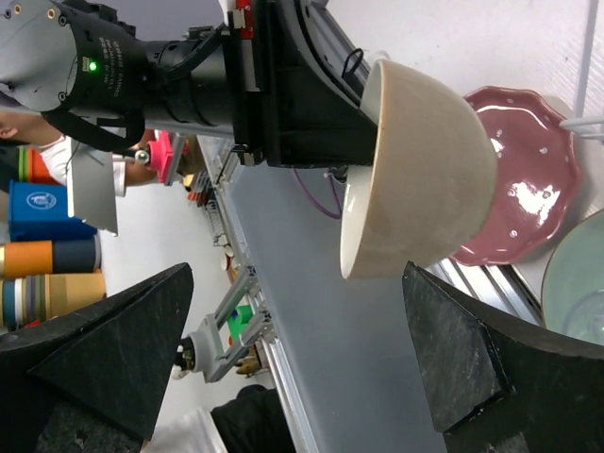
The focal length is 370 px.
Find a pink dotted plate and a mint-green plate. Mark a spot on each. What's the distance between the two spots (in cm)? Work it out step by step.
Pink dotted plate: at (540, 178), depth ≈ 36.9 cm
Mint-green plate: at (573, 278), depth ≈ 34.2 cm
Difference across the image ≈ 9.8 cm
Depth difference = 36.9 − 34.2 = 2.7 cm
Distance = √(difference across the image² + depth difference²) = √(9.8² + 2.7²) = 10.2 cm
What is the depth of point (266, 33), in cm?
21.0
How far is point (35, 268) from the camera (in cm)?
220.2
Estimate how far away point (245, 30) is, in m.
0.205
